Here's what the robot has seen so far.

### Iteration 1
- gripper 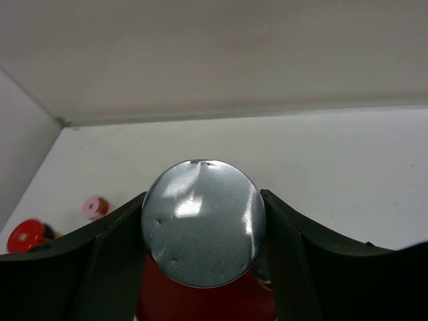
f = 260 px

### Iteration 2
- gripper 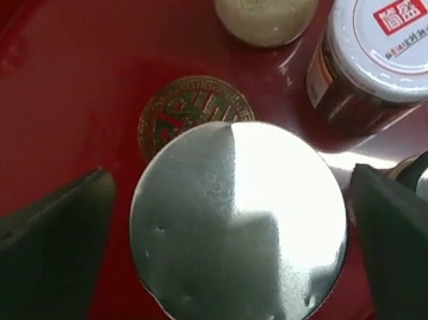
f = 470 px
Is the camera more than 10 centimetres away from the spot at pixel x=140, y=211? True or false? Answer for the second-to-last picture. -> True.
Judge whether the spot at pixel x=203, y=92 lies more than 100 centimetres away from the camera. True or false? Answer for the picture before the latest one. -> False.
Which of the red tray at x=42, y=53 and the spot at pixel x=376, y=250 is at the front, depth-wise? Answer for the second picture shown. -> The spot at pixel x=376, y=250.
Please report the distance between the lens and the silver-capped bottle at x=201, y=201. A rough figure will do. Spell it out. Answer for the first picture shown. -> Twelve centimetres.
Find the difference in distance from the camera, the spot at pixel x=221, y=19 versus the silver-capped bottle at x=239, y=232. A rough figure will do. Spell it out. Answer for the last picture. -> Fifteen centimetres.
